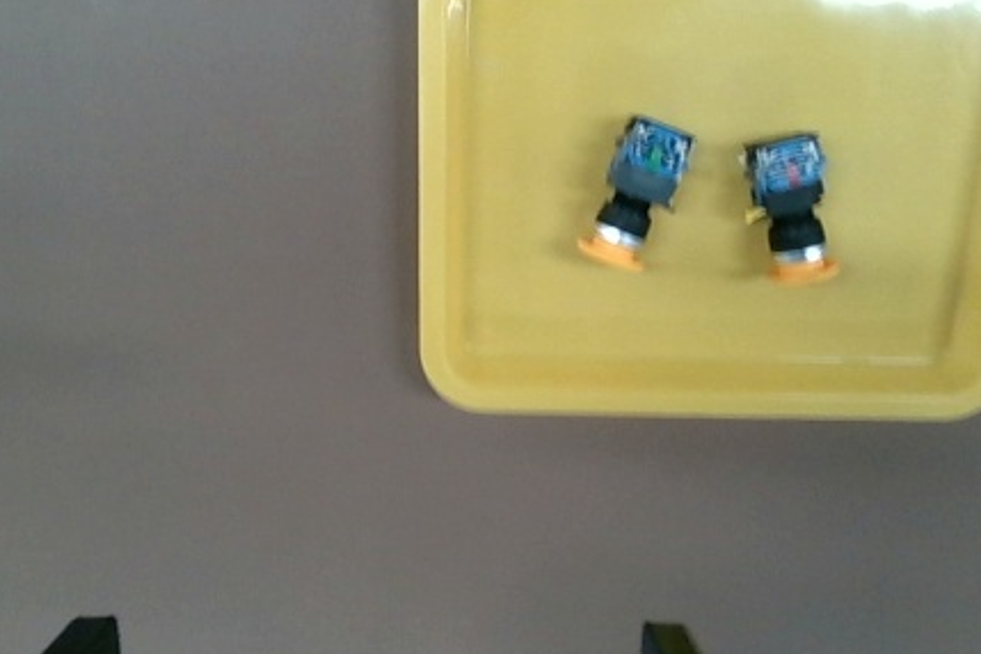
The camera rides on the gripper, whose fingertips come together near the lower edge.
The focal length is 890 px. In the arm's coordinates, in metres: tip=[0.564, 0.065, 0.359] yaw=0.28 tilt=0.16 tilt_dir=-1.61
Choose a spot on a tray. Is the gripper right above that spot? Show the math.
Tray: at (488, 321)
Spot straight below the gripper: (451, 269)
Gap right in the picture ~ 0.020 m
Gap up in the picture ~ -0.035 m
Picture right, in the arm's axes = (cos(yaw), sin(yaw)) = (cos(0.28), sin(0.28)) = (0.961, 0.276)
Picture up, in the arm's axes = (-sin(yaw), cos(yaw)) = (-0.276, 0.961)
Move = gap right * picture right + gap up * picture up = 0.020 * (0.961, 0.276) + (-0.035) * (-0.276, 0.961) = (0.029, -0.028) m
New position = tip + move = (0.564, 0.065) + (0.029, -0.028) = (0.593, 0.037) m
Length of the move = sqrt(0.029**2 + (-0.028)**2) = 0.040 m
Lined up (within 0.02 m)? 0.040 >= 0.02, so no
